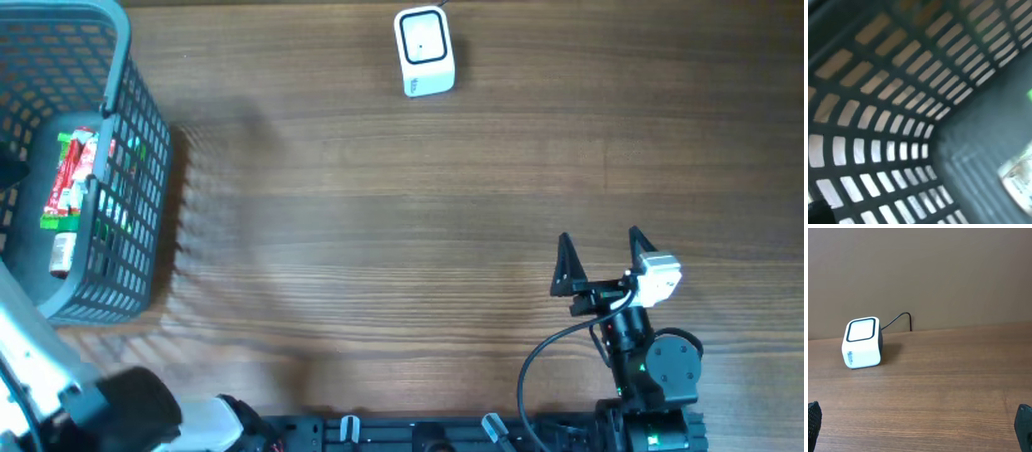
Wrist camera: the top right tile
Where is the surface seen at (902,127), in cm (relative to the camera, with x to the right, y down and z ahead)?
(-1.7, 1.7, 33.9)

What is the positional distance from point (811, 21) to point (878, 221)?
0.157 metres

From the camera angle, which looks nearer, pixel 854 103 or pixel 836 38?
pixel 836 38

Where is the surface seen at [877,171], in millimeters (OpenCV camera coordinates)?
(-36, 55, 293)

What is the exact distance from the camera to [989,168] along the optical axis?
1.221ft

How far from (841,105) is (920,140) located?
14.8cm

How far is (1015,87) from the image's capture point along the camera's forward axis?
1.212 feet

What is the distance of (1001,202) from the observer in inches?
14.12

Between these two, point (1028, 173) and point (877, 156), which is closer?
point (1028, 173)

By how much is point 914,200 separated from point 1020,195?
105mm

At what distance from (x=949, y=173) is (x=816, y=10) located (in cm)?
26.9

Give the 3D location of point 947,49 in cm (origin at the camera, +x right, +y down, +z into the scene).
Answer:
(2.5, -5.7, 27.8)

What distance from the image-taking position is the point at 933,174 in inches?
14.94

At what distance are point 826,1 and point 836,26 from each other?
0.018 m

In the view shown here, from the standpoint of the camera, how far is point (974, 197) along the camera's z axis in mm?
374

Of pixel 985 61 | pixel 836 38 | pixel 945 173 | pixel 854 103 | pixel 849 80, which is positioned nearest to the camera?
pixel 836 38

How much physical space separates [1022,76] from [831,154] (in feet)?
0.776

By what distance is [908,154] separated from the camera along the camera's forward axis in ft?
1.165

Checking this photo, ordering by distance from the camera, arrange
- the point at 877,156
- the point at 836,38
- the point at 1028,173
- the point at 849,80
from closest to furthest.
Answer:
the point at 836,38 < the point at 849,80 < the point at 1028,173 < the point at 877,156

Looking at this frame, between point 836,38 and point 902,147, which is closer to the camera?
point 836,38

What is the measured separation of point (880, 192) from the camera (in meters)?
0.280

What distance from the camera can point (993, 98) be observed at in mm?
380

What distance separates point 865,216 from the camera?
24.8cm
